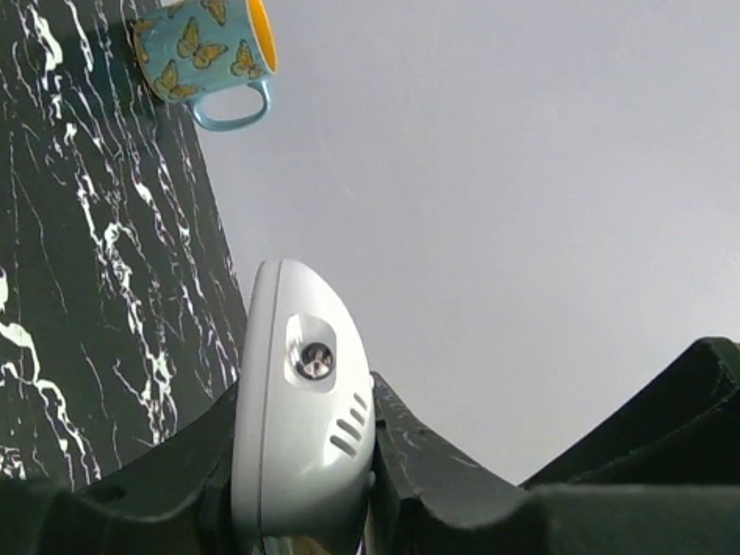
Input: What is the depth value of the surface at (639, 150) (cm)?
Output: 72.4
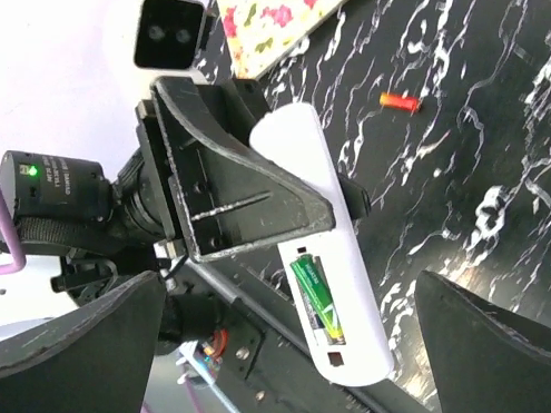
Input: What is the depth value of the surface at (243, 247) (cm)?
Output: 22.2
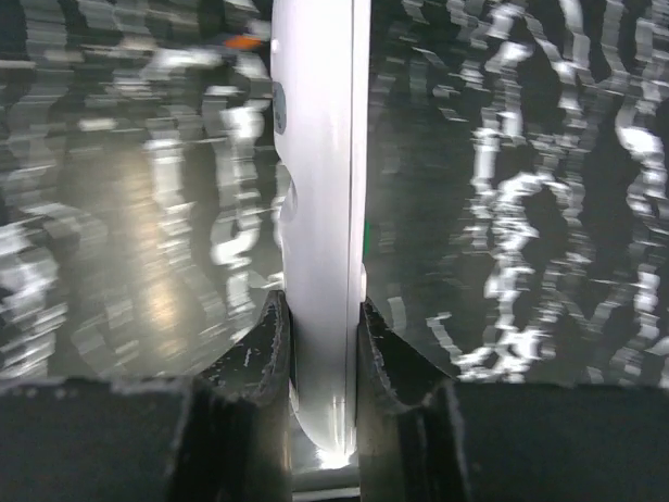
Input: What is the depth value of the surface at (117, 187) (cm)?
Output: 24.3
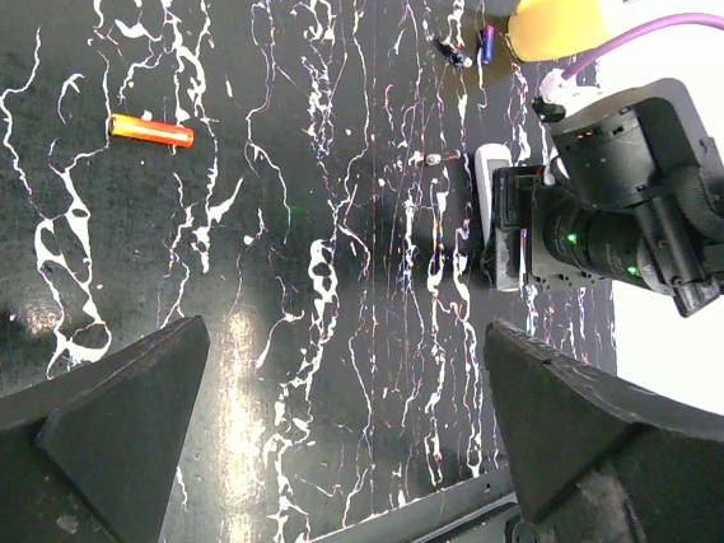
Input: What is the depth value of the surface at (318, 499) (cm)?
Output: 33.4
